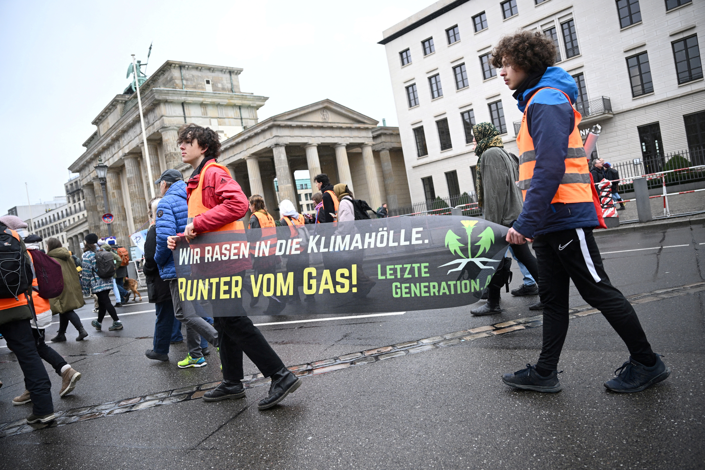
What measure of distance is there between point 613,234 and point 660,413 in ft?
36.1

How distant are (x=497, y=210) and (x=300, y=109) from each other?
2841 cm

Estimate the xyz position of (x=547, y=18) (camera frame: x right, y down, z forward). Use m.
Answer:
(12.29, -13.64, 29.86)

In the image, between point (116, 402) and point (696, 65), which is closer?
point (116, 402)

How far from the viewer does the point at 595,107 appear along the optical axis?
2853 centimetres

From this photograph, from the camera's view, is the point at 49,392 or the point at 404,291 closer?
the point at 404,291

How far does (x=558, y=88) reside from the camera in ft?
9.20

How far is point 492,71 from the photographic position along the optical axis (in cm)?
3256

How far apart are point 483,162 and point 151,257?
12.3 ft

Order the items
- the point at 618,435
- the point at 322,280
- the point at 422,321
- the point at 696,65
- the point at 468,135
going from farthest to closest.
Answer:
the point at 468,135 > the point at 696,65 > the point at 422,321 > the point at 322,280 > the point at 618,435

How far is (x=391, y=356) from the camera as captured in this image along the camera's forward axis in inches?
163

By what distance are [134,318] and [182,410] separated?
6817 millimetres

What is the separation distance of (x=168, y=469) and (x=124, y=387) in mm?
2211

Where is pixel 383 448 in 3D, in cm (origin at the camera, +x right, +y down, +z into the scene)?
(17, 115, 255)

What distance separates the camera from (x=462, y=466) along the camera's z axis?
89.0 inches

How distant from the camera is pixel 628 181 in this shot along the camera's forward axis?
18.0 meters

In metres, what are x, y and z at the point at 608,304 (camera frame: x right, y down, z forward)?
(1.47, 0.40, 2.71)

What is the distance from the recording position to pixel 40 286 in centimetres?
480

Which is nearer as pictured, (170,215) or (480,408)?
(480,408)

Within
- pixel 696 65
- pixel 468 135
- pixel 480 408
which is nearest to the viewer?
pixel 480 408

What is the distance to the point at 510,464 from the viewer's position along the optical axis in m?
2.22

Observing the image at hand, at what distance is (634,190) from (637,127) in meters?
17.7

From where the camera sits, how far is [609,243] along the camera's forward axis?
10.4m
